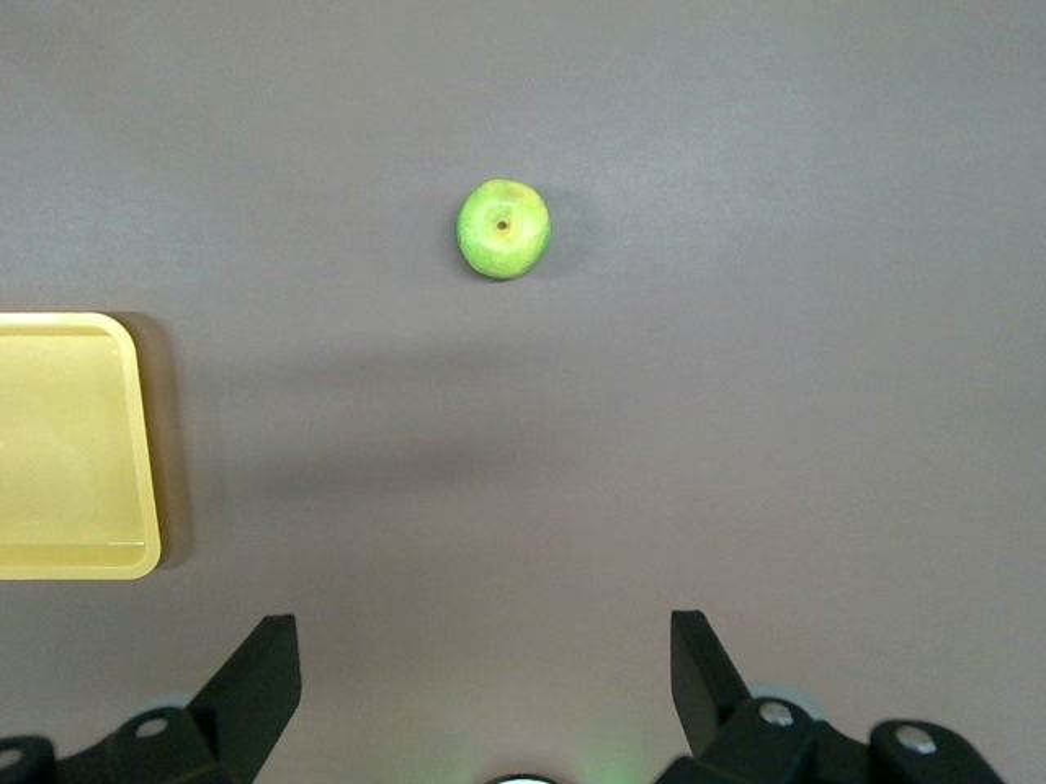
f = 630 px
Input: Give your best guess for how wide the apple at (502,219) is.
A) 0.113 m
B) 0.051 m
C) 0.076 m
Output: C
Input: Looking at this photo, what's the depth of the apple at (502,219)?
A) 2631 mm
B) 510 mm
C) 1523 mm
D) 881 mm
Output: B
